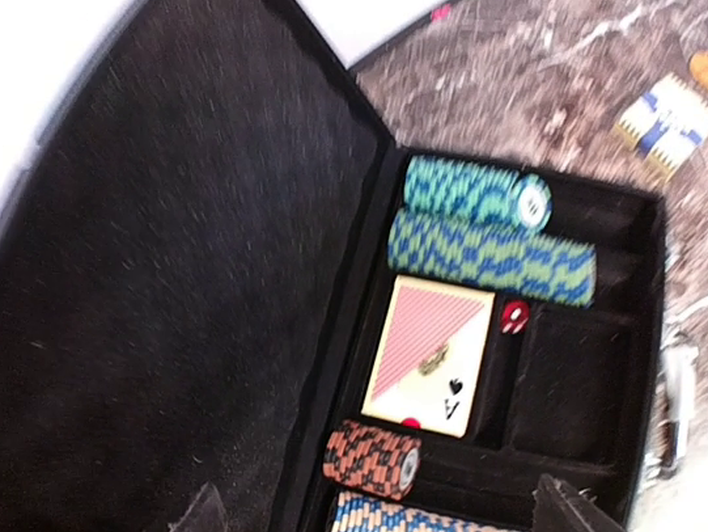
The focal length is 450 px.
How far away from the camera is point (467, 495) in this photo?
0.253 meters

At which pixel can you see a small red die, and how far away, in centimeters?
(513,317), 27.8 centimeters

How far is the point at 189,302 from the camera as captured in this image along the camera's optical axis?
195 mm

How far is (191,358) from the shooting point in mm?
197

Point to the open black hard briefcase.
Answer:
(183, 298)

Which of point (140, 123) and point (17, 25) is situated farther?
point (17, 25)

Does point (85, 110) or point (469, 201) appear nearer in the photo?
point (85, 110)

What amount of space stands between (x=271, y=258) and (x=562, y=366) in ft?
0.651

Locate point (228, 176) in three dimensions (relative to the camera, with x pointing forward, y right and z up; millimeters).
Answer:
(209, -61, 43)

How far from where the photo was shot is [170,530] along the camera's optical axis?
70 mm

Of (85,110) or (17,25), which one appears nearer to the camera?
(85,110)

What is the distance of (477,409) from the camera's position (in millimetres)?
263

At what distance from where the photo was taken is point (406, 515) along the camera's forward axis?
0.767ft

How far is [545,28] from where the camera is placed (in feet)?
1.273

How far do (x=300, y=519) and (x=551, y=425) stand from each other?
0.557 feet

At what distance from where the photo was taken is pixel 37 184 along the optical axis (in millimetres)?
129

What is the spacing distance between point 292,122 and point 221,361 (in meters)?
0.135

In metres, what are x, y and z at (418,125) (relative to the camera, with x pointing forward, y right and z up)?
(0.370, 0.054, 0.121)

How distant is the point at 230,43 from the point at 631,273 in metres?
0.289

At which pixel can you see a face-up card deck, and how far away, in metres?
(429, 350), 0.274 metres
